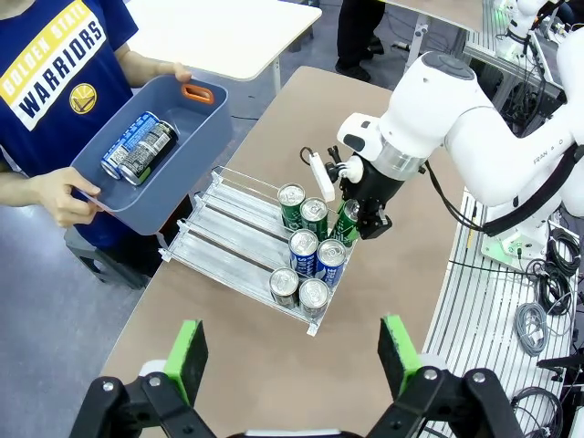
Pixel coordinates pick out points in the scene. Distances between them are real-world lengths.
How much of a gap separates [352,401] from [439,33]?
3.312 metres

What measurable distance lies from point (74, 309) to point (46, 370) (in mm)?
415

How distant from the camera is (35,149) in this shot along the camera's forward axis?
18.16 inches

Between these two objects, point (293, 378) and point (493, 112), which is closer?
point (493, 112)

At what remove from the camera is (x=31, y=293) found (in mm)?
1556

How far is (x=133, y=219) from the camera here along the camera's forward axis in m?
0.462

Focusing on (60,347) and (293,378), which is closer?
(293,378)

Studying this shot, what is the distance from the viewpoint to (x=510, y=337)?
0.725 m

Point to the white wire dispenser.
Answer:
(208, 245)

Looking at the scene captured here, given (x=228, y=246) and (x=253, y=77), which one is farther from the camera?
(x=253, y=77)

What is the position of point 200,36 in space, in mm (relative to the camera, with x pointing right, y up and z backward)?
(-376, 748, -1149)

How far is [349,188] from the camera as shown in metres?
0.499

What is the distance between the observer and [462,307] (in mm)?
777

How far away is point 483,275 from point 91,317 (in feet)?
5.961

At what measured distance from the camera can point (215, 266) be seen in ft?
2.286

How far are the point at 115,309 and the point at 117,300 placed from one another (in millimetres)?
52

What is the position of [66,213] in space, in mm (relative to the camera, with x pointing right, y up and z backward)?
(-360, 12, -435)

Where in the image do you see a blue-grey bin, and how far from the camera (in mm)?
(109,187), 536 mm

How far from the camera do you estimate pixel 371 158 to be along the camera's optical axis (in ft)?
1.440
